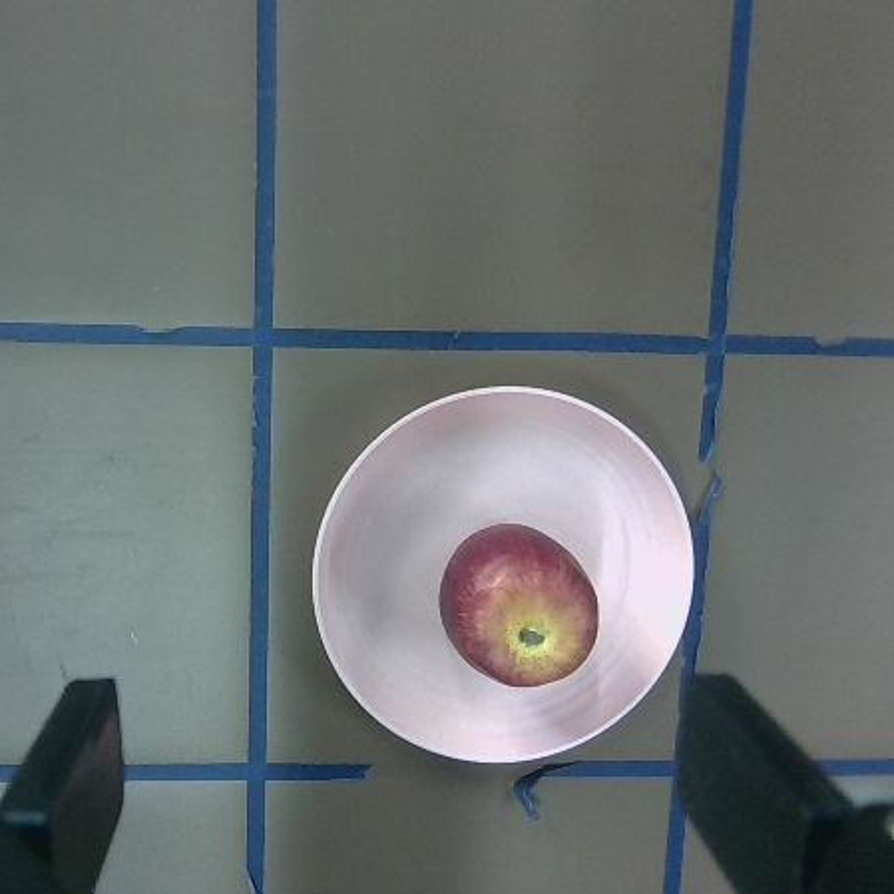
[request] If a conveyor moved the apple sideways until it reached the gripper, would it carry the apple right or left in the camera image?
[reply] left
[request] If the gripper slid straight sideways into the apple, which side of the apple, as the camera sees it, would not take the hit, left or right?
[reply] right
